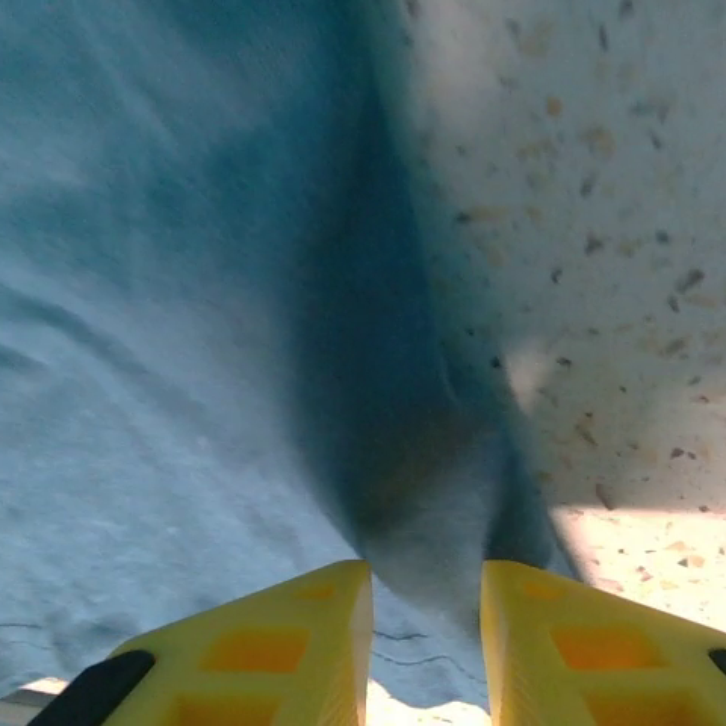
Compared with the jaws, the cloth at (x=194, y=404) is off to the left.
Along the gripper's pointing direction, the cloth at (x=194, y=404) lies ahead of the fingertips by 0.019 metres.
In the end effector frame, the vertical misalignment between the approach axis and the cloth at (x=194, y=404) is 0.022 metres up.
